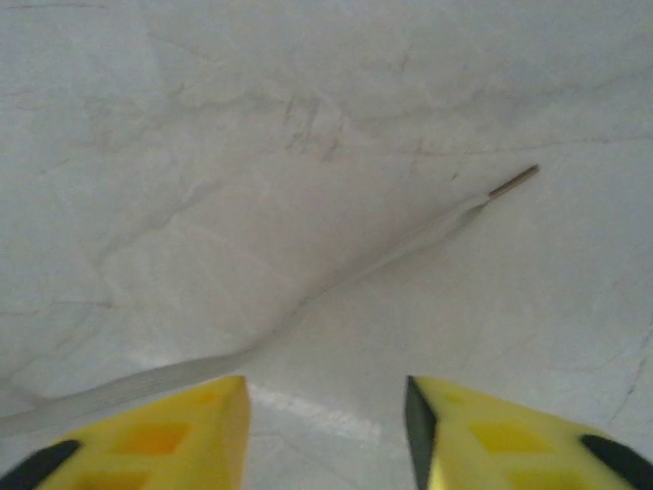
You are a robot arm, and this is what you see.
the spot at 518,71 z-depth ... 12.0 cm
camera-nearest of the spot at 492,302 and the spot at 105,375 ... the spot at 492,302
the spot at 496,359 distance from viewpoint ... 13.2 cm
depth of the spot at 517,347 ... 13.0 cm
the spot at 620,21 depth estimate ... 11.3 cm
